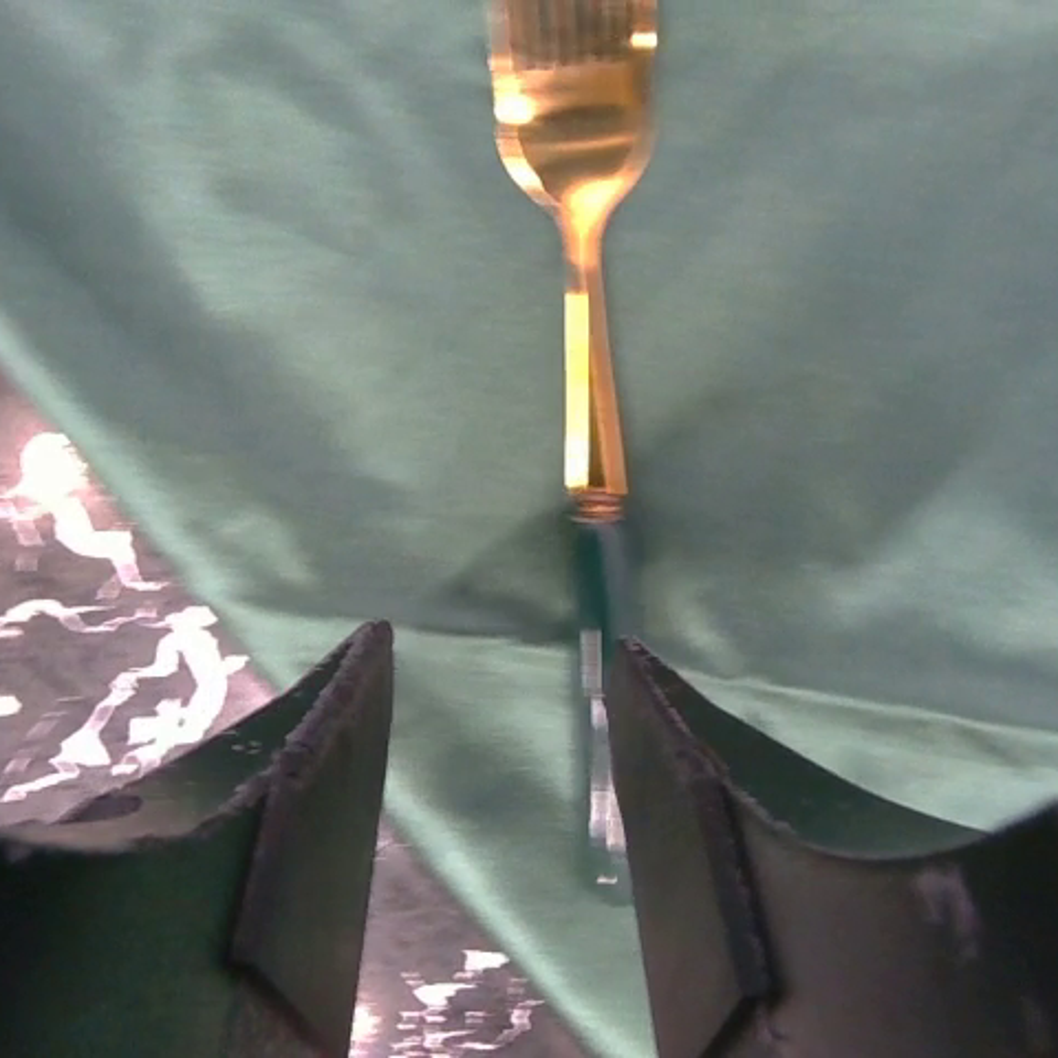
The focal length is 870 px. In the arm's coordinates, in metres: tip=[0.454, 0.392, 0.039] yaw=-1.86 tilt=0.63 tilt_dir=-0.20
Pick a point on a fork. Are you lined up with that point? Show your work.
Fork: pixel (571, 60)
Spot straight below the gripper: (498, 612)
Error right in the picture ≈ 0.013 m
Error up in the picture ≈ 0.097 m
Picture right, in the arm's axes = (cos(yaw), sin(yaw)) = (cos(-1.86), sin(-1.86)) = (-0.285, -0.958)
Picture up, in the arm's axes = (-sin(yaw), cos(yaw)) = (0.958, -0.285)
Move = error right × picture right + error up × picture up = 0.013 × (-0.285, -0.958) + 0.097 × (0.958, -0.285) = (0.089, -0.040) m
Target = tip + move = (0.454, 0.392) + (0.089, -0.040) = (0.543, 0.352) m
Distance to move = √(0.089² + (-0.040)²) = 0.098 m
Lined up (within 0.02 m)? 0.098 ≥ 0.02, so no
